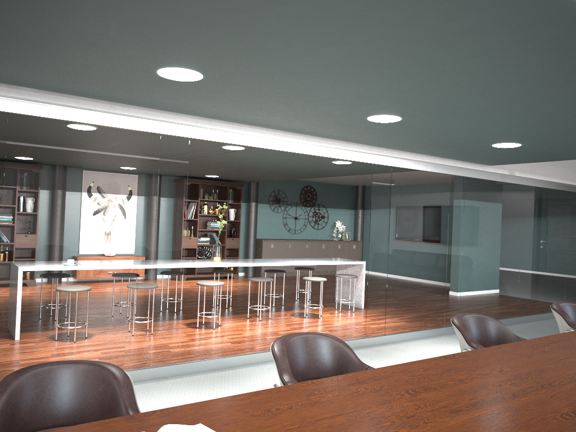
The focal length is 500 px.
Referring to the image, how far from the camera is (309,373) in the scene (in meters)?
2.16

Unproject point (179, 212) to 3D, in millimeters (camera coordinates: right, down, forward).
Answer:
(-853, -29, 3928)

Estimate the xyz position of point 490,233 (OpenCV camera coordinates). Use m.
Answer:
(2.57, 0.22, 6.33)

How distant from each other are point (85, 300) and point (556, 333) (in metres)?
5.55

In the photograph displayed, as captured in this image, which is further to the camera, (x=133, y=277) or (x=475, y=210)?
(x=475, y=210)

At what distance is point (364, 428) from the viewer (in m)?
1.35

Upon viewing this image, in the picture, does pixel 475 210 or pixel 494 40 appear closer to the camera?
pixel 494 40

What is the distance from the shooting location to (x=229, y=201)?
1032 centimetres

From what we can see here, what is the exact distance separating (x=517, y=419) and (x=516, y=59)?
158 centimetres

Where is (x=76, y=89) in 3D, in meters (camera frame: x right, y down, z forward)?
(-1.34, -0.80, 3.16)

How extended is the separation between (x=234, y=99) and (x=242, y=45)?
3.36ft

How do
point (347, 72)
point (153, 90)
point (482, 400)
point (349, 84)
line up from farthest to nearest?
point (153, 90), point (349, 84), point (347, 72), point (482, 400)

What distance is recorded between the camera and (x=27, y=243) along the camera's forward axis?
10.8ft

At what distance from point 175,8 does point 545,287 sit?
6.91 metres

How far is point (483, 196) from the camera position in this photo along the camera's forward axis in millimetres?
6229

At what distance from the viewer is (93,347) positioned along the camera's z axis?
3.56 metres

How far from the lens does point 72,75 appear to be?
2.85 meters

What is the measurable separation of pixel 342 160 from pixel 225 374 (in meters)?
3.18

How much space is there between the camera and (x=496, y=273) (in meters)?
6.42

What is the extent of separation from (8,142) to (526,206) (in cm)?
622

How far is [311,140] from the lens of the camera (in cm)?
454

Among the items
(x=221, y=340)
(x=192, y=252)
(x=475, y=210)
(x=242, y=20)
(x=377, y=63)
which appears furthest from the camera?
(x=192, y=252)
